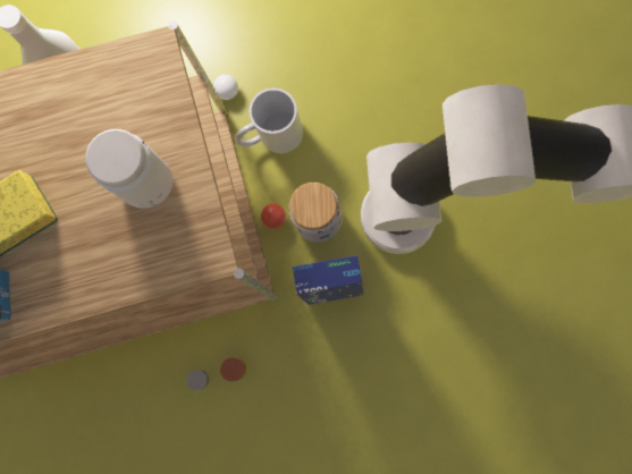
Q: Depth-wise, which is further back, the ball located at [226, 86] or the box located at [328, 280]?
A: ball
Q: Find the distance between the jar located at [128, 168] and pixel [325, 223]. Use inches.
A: 14.4
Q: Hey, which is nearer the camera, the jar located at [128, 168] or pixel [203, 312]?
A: jar located at [128, 168]
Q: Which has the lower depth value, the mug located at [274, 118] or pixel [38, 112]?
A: pixel [38, 112]
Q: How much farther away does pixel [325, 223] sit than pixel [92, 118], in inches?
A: 6.7
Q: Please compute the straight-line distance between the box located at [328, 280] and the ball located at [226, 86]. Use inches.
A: 15.7
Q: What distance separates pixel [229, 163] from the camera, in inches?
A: 45.9
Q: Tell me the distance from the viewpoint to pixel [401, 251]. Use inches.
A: 43.4
